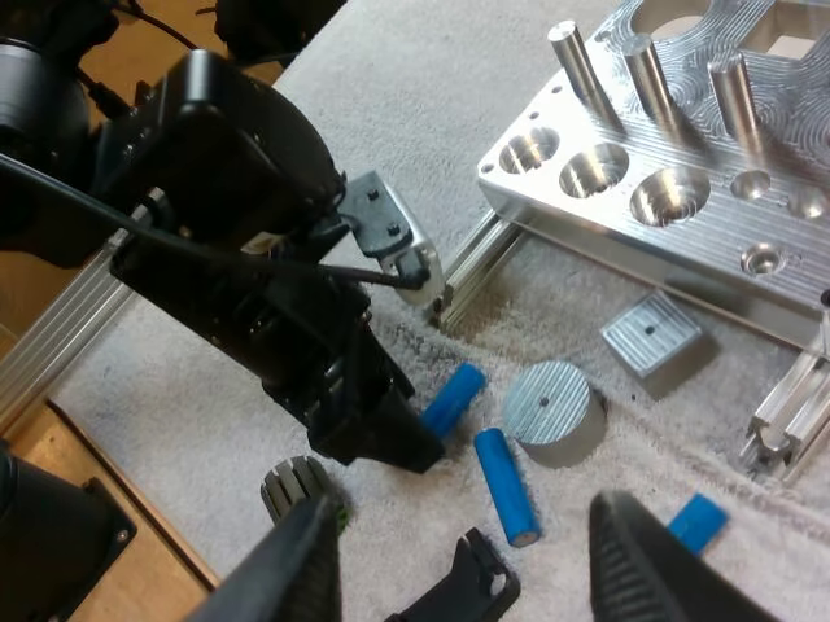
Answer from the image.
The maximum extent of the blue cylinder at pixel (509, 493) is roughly 6.5 centimeters.
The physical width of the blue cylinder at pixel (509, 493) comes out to 1.7 centimeters.
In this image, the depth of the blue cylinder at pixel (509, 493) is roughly 41.2 centimeters.
